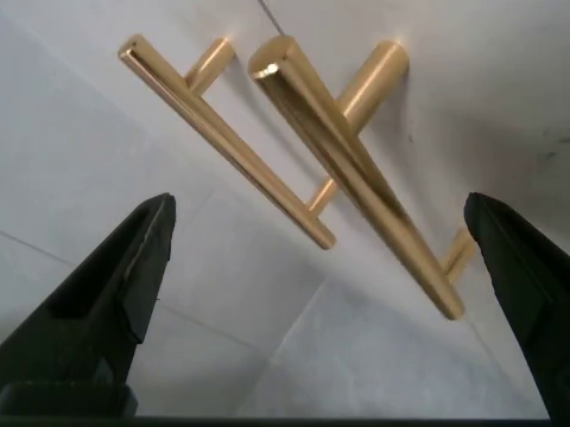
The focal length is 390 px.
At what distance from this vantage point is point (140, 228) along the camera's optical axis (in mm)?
115

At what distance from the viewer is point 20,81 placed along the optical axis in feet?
1.479

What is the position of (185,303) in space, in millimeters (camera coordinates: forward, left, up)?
(696, 175, -158)

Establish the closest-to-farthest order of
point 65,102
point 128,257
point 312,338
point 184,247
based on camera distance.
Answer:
point 128,257 < point 65,102 < point 184,247 < point 312,338

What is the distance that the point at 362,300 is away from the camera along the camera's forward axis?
33.15 inches

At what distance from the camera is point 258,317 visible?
821 millimetres

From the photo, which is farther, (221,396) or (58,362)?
(221,396)

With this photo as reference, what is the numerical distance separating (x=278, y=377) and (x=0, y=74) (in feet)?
2.420

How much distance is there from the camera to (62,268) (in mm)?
552

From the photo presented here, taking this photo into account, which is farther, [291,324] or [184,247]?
[291,324]

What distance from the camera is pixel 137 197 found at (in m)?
0.578

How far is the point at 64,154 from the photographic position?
0.504 m

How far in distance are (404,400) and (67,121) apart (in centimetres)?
70.0

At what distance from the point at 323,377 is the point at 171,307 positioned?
35.2 centimetres

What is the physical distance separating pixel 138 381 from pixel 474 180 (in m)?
0.717

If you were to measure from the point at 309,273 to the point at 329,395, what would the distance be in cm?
25.2

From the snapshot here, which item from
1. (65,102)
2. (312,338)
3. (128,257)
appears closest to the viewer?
(128,257)

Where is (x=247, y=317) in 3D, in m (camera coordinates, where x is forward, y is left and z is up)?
(0.804, 0.076, -0.213)

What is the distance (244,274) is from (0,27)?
1.678ft

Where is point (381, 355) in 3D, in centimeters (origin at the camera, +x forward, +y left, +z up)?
(76.5, -19.1, -27.9)

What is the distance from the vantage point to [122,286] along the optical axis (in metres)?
0.099

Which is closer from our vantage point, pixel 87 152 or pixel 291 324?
pixel 87 152

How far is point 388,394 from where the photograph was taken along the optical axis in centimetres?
72.4
